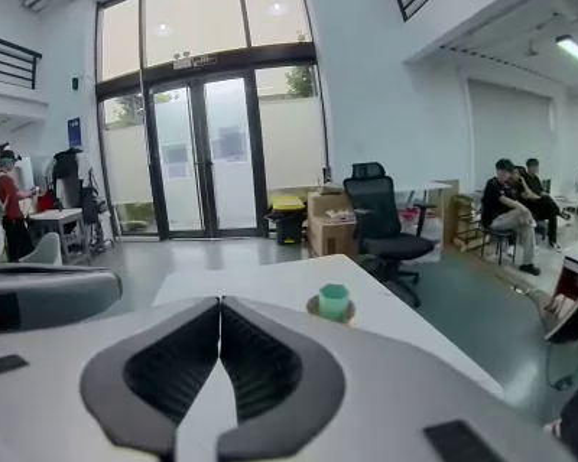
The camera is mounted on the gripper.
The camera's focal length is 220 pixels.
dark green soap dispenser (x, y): Not in frame.
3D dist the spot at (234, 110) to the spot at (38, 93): 3.47 m.
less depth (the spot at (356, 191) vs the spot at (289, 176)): The spot at (356, 191).
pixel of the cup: (333, 298)
